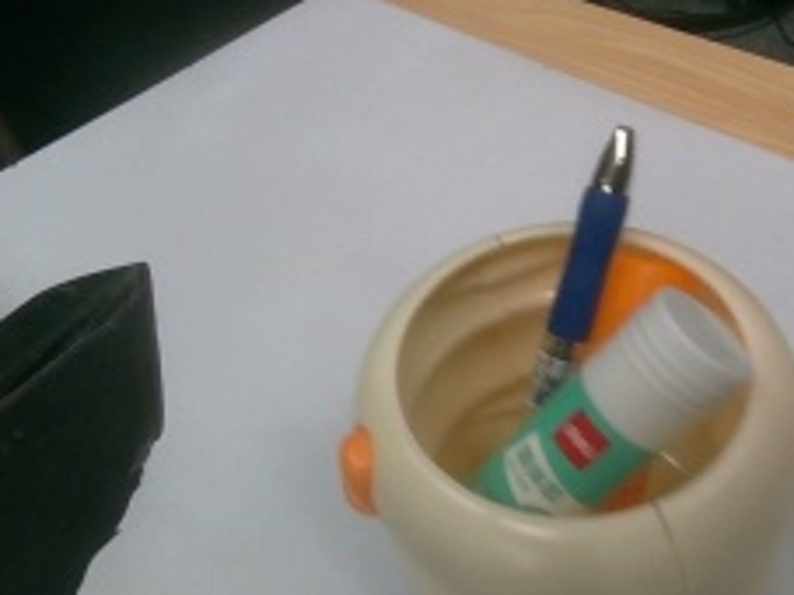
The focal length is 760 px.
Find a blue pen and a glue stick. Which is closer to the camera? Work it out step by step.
Blue pen: at (603, 197), depth ≈ 18.1 cm
Glue stick: at (669, 365), depth ≈ 15.3 cm
Depths: 15.3 < 18.1
Closer to the camera: glue stick
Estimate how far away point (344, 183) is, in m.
0.38
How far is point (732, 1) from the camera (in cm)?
150.1
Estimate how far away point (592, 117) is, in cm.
39.2
